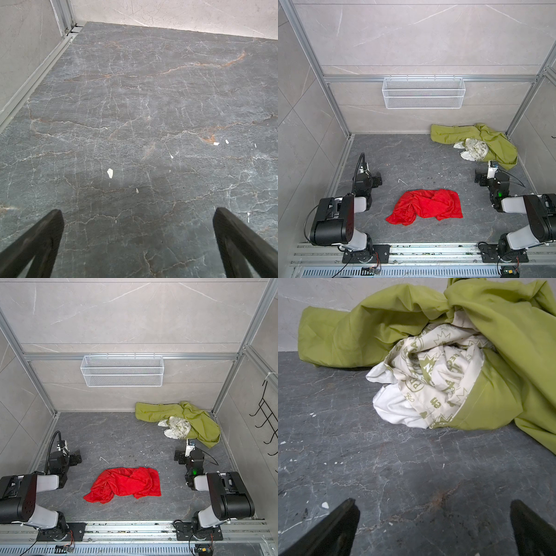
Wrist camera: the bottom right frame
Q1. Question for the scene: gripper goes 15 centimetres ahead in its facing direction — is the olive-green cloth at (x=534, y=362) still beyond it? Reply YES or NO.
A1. NO

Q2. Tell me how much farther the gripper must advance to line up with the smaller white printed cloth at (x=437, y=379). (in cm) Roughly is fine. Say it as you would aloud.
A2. thirteen centimetres

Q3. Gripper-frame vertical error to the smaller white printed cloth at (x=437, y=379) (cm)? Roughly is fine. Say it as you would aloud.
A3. four centimetres up

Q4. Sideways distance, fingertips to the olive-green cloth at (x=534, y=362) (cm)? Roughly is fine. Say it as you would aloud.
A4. ten centimetres right

